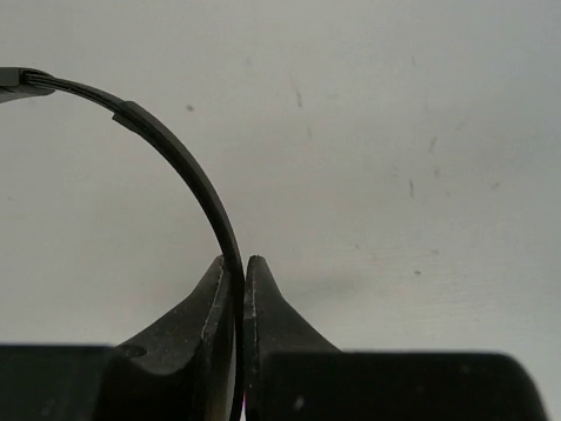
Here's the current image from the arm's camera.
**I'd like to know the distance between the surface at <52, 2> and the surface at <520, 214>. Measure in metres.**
Between the surface at <52, 2> and the surface at <520, 214>, the distance is 0.566 metres.

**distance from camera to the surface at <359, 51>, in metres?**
From where the picture was taken, the surface at <359, 51> is about 0.429 metres away.

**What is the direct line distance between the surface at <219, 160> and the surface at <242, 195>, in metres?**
The surface at <219, 160> and the surface at <242, 195> sit about 0.044 metres from each other.

